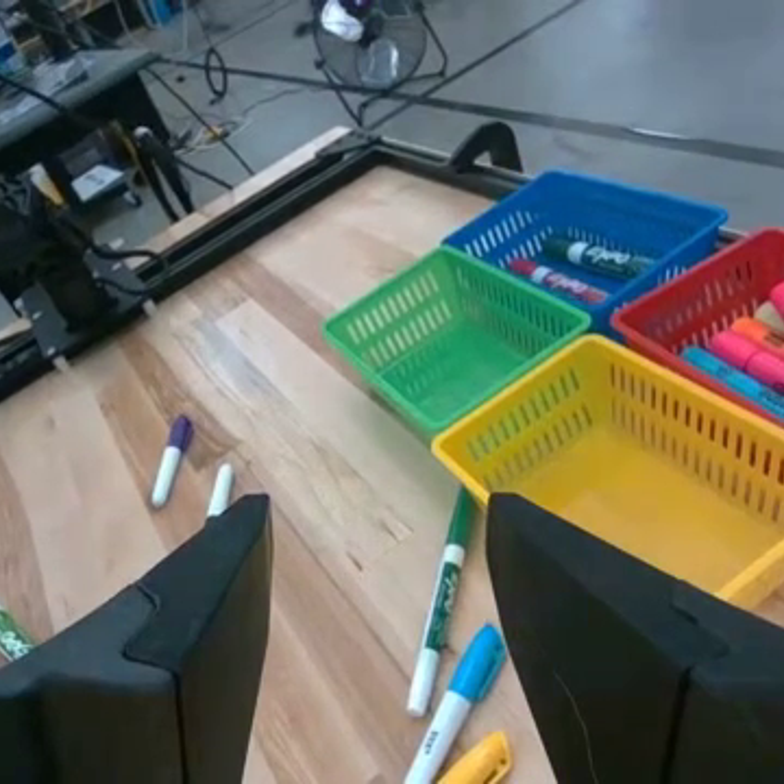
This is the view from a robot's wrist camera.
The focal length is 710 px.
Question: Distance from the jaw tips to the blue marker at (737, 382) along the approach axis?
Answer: Roughly 10.0 in.

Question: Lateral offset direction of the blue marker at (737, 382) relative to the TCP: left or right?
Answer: For the blue marker at (737, 382), it's right.

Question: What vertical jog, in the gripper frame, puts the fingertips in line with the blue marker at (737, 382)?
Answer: Move 2.7 in down.

